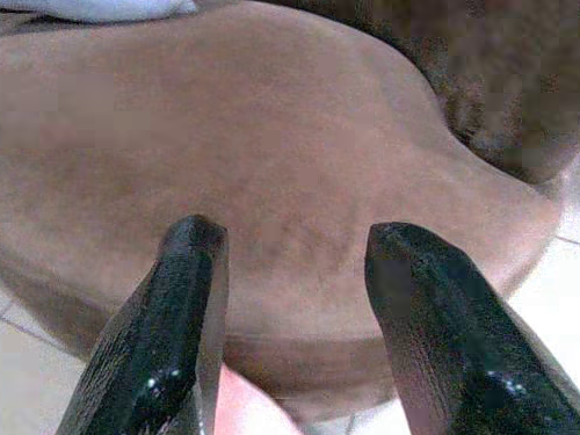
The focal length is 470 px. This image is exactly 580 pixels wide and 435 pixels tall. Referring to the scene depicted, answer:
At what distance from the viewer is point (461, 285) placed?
0.071 m

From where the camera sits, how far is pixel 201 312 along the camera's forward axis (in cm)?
6.5

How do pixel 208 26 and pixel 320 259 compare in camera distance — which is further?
pixel 208 26

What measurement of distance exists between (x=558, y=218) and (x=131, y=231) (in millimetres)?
406

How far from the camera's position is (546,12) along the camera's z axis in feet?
1.243

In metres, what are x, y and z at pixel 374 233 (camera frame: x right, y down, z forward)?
(0.018, 0.003, 0.100)

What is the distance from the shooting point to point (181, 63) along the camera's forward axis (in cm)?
49.3

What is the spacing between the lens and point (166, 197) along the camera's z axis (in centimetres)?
38.4

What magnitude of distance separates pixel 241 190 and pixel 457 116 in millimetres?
242

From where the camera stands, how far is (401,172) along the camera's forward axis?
43.1 centimetres

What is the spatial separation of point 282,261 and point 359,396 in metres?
0.223

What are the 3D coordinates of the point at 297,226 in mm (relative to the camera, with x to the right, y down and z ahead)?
(6, 8, 380)

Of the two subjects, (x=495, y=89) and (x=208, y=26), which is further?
(x=208, y=26)

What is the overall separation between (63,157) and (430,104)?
383mm

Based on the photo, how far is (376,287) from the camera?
3.97 inches

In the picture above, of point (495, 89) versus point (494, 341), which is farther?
point (495, 89)

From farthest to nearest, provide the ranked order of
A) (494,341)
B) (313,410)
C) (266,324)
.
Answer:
(313,410)
(266,324)
(494,341)

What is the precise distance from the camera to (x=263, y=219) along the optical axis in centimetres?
38.0

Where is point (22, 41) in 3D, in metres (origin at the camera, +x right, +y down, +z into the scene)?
(-0.314, -0.207, 0.520)

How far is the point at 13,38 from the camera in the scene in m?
0.527

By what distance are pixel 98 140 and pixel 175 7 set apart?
0.268 metres

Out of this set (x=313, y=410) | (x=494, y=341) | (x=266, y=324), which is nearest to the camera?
(x=494, y=341)

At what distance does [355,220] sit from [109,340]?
337 mm
